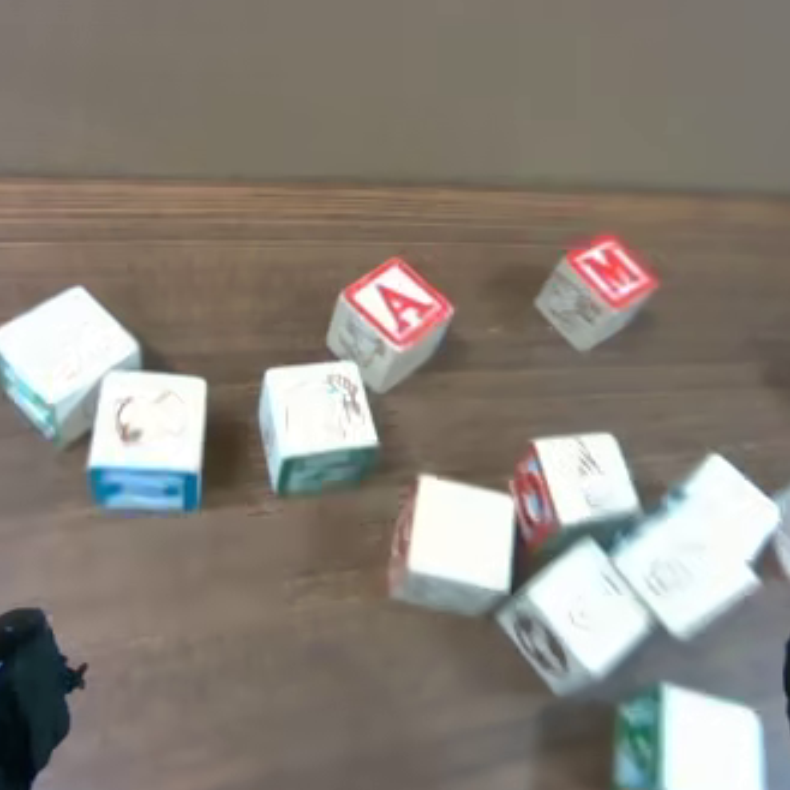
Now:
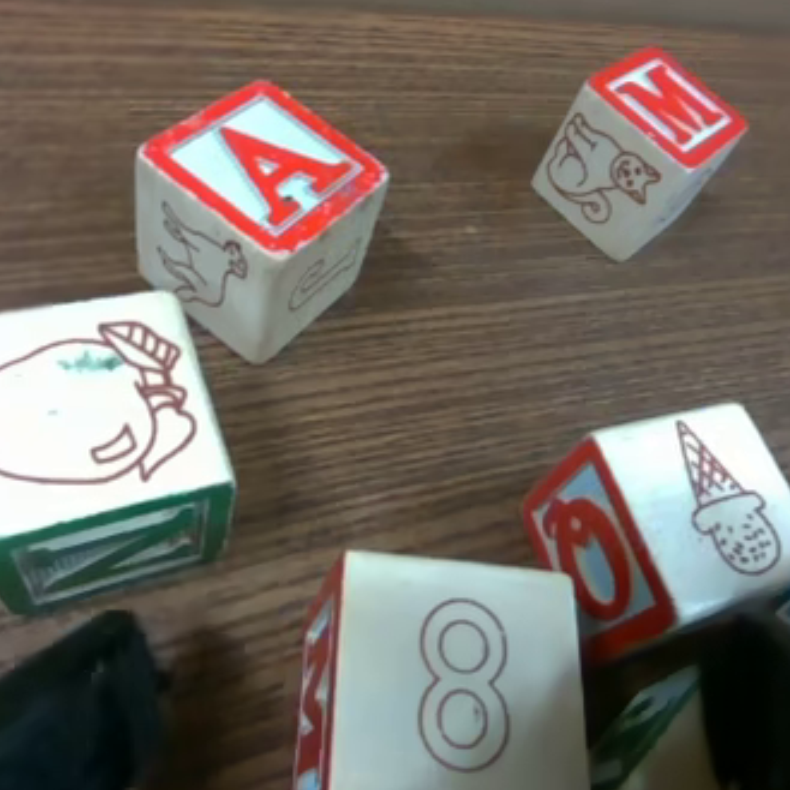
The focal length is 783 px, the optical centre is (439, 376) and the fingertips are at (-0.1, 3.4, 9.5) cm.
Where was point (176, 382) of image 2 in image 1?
[356, 401]
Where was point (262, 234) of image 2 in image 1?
[393, 337]
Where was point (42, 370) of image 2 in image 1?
[305, 392]
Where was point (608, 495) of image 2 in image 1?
[538, 469]
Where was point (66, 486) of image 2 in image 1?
[316, 439]
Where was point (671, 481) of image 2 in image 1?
[568, 466]
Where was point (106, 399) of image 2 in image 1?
[330, 406]
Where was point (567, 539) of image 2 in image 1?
[521, 489]
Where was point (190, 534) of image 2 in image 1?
[354, 468]
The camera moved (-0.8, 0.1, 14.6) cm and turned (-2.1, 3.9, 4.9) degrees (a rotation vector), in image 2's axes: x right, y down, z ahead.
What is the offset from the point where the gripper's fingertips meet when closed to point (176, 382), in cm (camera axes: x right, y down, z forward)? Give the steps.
In image 1: (356, 401)
Lens distortion: small
Without the rotation = (356, 401) rotated by (2.1, -3.9, -4.9) degrees = (303, 382)
Parallax in x = 303 - 176 = 127 px
Pixels from centre = 303 - 439 = -136 px
Depth = (focal length * move right - pixels from centre * move ahead) / parallax = (783 * (-0.8) - (-136) * 14.6) / 127 = (-626.4 - (-1985.6)) / 127 = 1359.2 / 127 = 10.7 cm
Right of the camera = (x - centre x) * depth / focal length = (176 - 439) * 10.7 / 783 = -3.6 cm
Down from the camera = (y - centre y) * depth / focal length = (382 - 376) * 10.7 / 783 = 0.1 cm
Offset = (right, down, depth) - fingertips = (-3.6, 0.1, 10.7) - (-0.1, 3.4, 9.5) = (-3.5, -3.3, 1.2) cm
Between the fingers? no
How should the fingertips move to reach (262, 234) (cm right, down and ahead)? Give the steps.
In image 1: (393, 337)
Lens distortion: small
Without the rotation = (393, 337) rotated by (2.1, -3.9, -4.9) degrees = (335, 314)
Parallax in y = 314 - 234 = 80 px
Pixels from centre = 314 - 376 = -62 px
Depth = (focal length * move down - pixels from centre * move ahead) / parallax = (783 * 0.1 - (-62) * 14.6) / 80 = (78.3 - (-905.2)) / 80 = 983.5 / 80 = 12.3 cm
Right of the camera = (x - centre x) * depth / focal length = (262 - 439) * 12.3 / 783 = -2.8 cm
Down from the camera = (y - centre y) * depth / focal length = (234 - 376) * 12.3 / 783 = -2.2 cm
Offset = (right, down, depth) - fingertips = (-2.8, -2.2, 12.3) - (-0.1, 3.4, 9.5) = (-2.7, -5.6, 2.8) cm
Between the fingers? no
